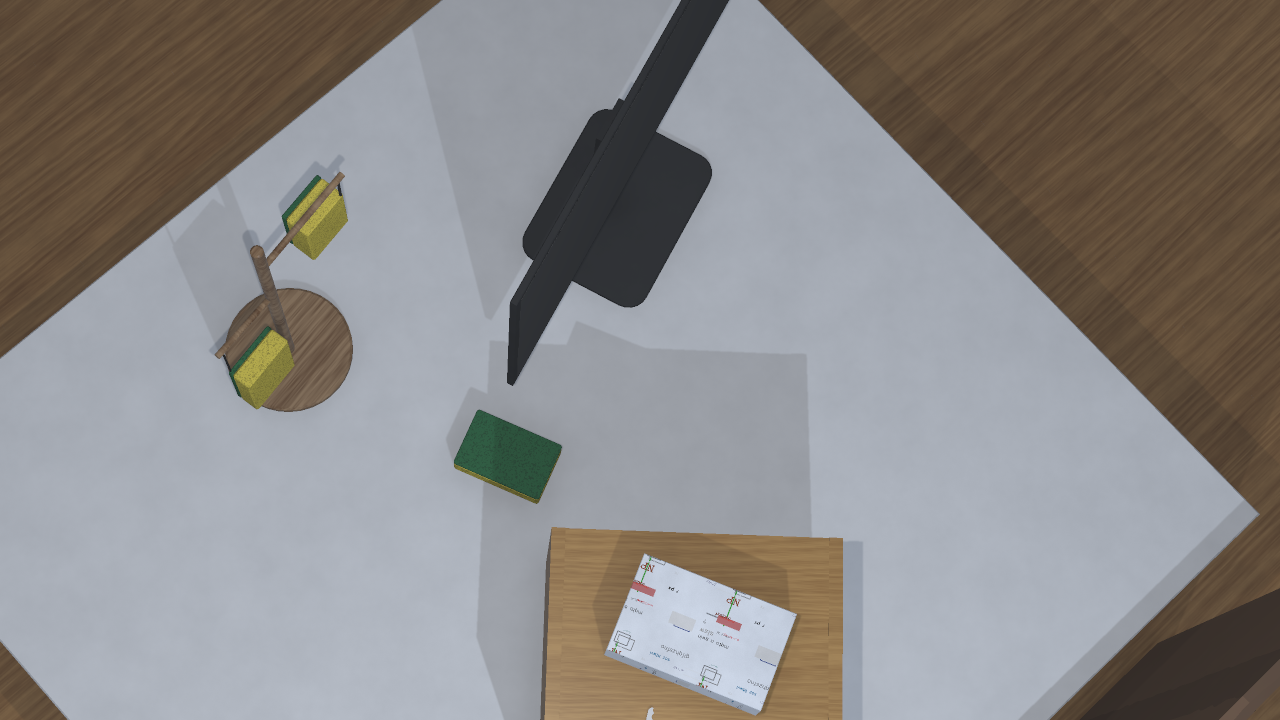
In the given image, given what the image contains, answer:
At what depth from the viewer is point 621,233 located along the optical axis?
9.177 ft

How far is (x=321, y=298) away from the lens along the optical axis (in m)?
2.747

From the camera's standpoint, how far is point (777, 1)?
366.6 centimetres

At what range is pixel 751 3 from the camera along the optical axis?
9.499 ft

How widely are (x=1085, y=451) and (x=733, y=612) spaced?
59.9cm

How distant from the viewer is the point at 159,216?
3.509 metres

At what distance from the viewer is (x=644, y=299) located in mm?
2781

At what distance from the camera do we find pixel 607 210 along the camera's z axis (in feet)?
8.776

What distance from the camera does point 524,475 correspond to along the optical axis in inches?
105.91

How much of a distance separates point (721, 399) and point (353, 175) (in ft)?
1.744

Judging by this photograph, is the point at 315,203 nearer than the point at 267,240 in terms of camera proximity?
Yes

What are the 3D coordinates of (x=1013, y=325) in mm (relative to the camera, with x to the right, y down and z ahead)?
(462, -43, 2811)

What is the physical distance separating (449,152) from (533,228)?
0.477 ft

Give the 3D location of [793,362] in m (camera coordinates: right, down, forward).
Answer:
(0.188, 0.003, 2.781)

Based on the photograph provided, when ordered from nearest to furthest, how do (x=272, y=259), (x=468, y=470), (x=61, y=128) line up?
(x=272, y=259) → (x=468, y=470) → (x=61, y=128)

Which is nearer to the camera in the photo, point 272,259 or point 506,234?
point 272,259

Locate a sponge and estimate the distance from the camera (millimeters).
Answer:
[262,367], 2570 millimeters

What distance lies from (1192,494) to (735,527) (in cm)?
56.3
